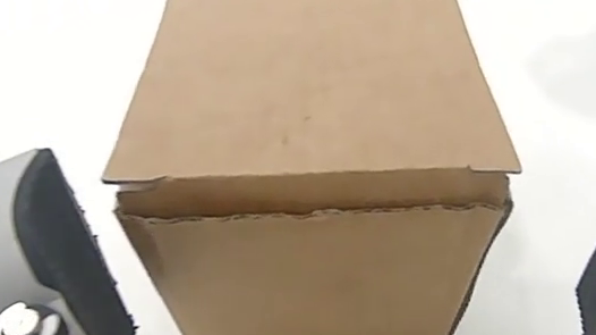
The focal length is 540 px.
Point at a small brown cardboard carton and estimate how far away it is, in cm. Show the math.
Position in the image: (313, 157)
Edges: (105, 171), (518, 161)
Size in the image = sqrt((518 - 105)^2 + (171 - 161)^2) = 413 px
True size: about 8.2 cm
Depth = focal length * true size / size in the image = 540 * 8.2 / 413 = 10.7 cm
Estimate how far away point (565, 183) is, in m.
0.215
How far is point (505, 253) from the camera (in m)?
0.196
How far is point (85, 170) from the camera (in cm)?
21.6
